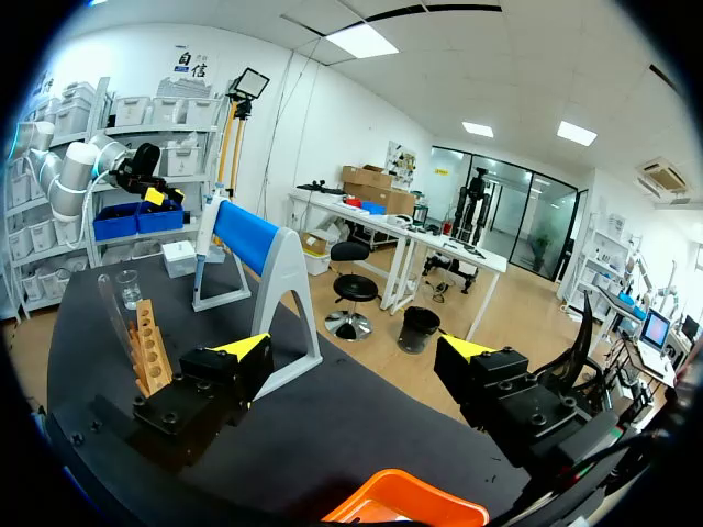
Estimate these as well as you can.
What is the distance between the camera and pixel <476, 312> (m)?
2.28 metres
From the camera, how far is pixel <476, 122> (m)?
3.37 metres
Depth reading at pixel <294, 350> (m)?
0.43 metres
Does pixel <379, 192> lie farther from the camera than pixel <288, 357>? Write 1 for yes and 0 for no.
1
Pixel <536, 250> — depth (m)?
4.16 metres
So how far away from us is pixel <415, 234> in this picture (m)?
1.78 metres
